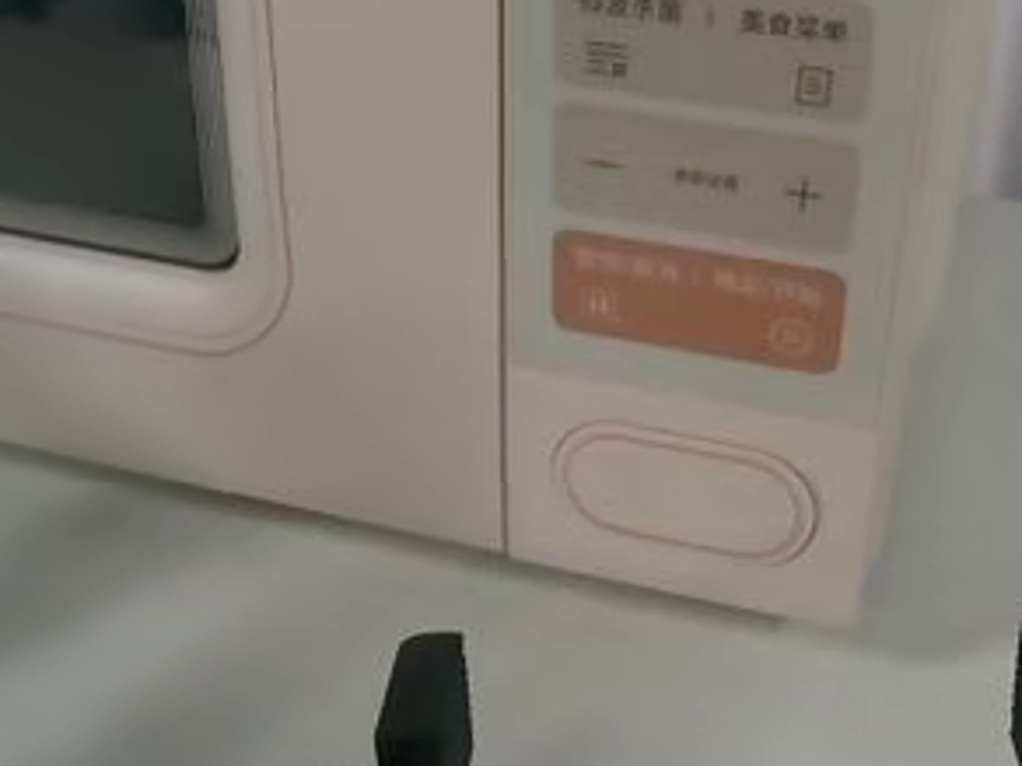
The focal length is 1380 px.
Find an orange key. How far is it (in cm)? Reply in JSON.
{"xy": [701, 302], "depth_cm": 27.1}
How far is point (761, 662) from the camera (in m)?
0.305
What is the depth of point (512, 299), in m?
0.282
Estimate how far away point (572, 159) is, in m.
0.265
